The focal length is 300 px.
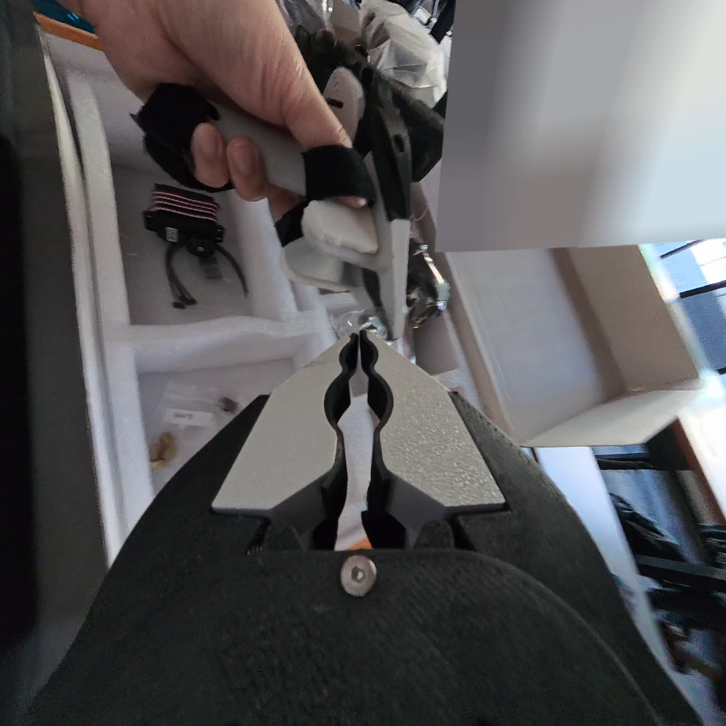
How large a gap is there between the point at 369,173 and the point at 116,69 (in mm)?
116

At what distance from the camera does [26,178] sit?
0.21 meters

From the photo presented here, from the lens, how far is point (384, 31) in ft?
1.60

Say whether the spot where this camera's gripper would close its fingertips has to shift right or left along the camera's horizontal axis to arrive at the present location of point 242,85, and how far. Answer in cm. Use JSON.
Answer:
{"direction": "left", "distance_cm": 4.9}

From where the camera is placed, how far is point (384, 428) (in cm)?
8.3

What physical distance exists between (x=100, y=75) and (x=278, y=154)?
15.0cm

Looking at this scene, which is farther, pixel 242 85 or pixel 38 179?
pixel 38 179

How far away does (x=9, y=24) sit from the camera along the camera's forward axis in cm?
23.4

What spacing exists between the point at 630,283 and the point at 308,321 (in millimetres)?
476

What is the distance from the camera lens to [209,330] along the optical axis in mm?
185

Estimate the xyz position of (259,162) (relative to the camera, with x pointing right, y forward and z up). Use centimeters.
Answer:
(-5.0, 14.8, 9.8)

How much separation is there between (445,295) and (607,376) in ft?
0.95

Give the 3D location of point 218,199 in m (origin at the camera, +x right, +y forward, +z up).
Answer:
(-0.132, 0.278, 0.149)

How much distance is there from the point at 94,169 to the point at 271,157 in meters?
0.12

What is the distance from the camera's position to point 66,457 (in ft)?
0.61

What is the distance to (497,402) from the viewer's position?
290 mm

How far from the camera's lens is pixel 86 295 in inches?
5.94

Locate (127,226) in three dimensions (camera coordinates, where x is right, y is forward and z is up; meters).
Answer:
(-0.180, 0.232, 0.104)

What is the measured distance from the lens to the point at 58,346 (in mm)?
197

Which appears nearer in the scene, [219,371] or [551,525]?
[551,525]

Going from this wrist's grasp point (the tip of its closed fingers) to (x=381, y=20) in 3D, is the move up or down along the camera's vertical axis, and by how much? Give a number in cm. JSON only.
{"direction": "up", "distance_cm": 53.2}

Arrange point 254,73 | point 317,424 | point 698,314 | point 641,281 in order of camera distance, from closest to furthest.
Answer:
point 317,424, point 254,73, point 641,281, point 698,314

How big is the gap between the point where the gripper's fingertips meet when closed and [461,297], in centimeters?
19.5

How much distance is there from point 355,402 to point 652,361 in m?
0.44

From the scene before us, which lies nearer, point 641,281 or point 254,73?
point 254,73

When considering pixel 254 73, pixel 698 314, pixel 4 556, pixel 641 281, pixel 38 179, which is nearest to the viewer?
pixel 254 73

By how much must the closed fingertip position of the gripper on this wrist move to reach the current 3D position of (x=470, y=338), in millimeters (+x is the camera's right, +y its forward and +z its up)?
(109, 152, 11)
